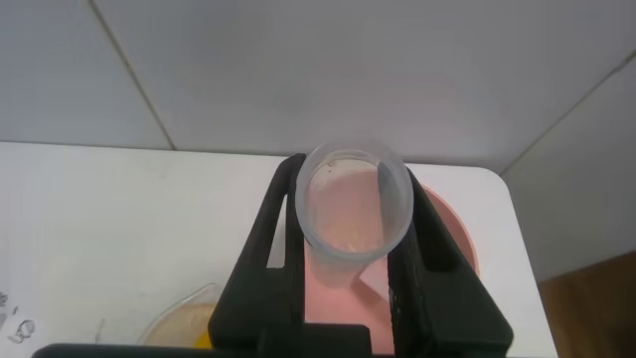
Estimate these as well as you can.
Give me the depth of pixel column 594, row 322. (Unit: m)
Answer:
0.956m
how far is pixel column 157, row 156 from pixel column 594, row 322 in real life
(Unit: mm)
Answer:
1257mm
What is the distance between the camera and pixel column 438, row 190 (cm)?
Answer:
36.4cm
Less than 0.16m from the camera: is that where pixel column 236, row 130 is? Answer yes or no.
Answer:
no
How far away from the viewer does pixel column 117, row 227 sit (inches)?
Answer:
12.7in
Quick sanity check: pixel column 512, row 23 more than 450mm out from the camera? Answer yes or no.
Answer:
no
